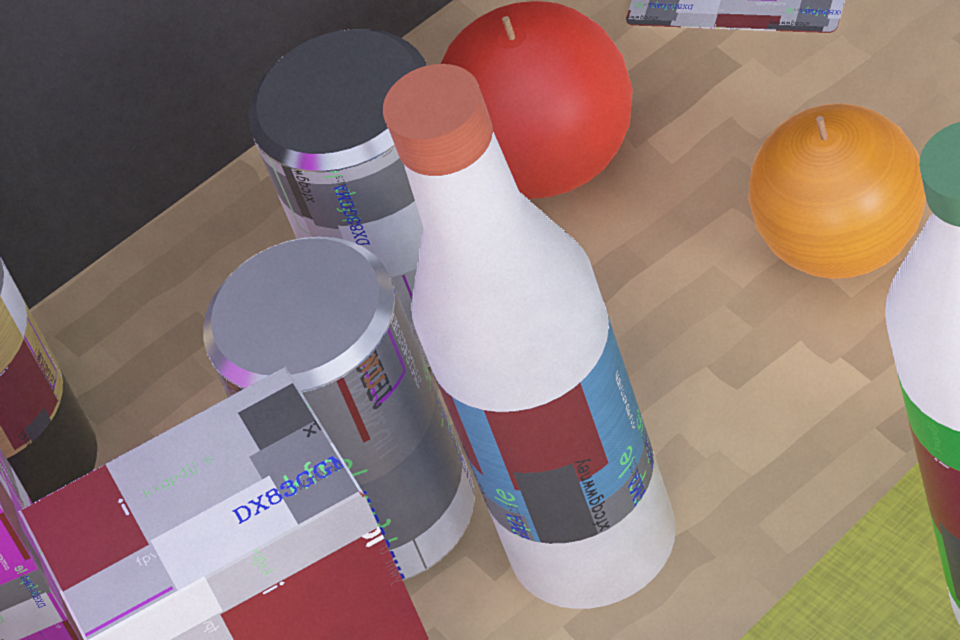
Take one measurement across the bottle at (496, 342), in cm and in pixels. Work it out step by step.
Real size ≈ 5.9 cm
Endpoints: (430, 365), (604, 305)
Size in the image = √((604 - 430)² + (365 - 305)²) = 184 px
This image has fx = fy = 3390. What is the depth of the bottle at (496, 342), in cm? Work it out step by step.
Depth = focal length × real size / size in the image = 3390 × 5.9 / 184 = 108.7 cm
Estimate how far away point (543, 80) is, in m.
1.242
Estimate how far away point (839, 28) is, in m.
1.311
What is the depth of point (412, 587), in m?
1.193
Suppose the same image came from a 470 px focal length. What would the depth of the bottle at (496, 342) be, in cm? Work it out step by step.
Depth = focal length × real size / size in the image = 470 × 5.9 / 184 = 15.1 cm
